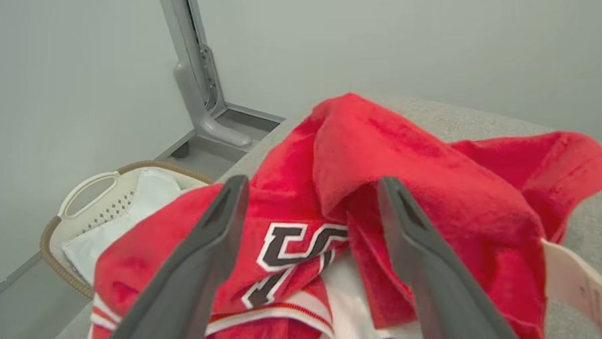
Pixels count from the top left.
camera depth of the laundry basket at [85, 182] ... 580 mm
real distance point [347, 2] to the laundry basket at [85, 182] ... 572 mm
distance camera to the crumpled red jersey at [443, 160] ... 130 mm
point [347, 2] z-depth ... 571 mm
point [301, 29] or point [309, 209] farther away ... Point [301, 29]
farther from camera (the grey metal post at [191, 54] vs point [590, 181]) ... The grey metal post at [191, 54]
distance from camera to point [596, 90] ... 459 mm
